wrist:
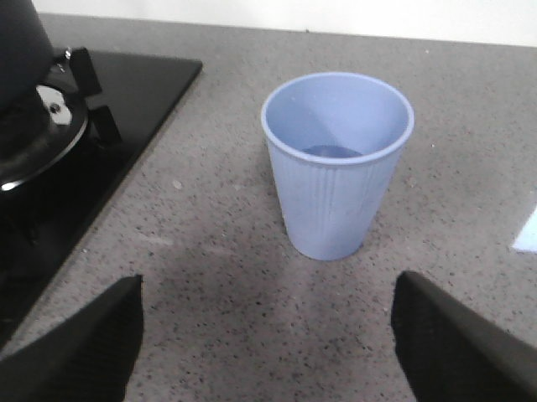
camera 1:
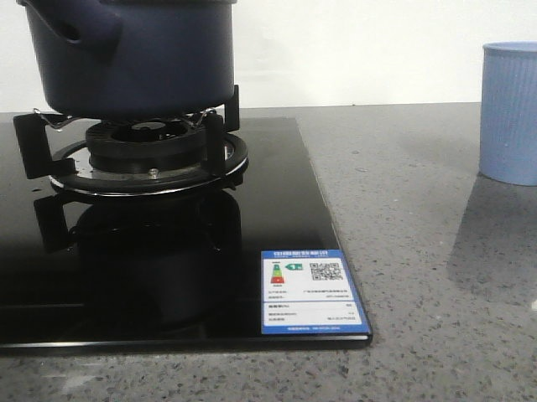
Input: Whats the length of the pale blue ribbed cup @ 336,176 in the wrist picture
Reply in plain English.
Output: Roughly 0.113m.
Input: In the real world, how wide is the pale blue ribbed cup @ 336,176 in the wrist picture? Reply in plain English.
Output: Roughly 0.078m.
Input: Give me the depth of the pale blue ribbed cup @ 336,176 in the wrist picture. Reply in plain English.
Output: Roughly 0.208m from the viewpoint.
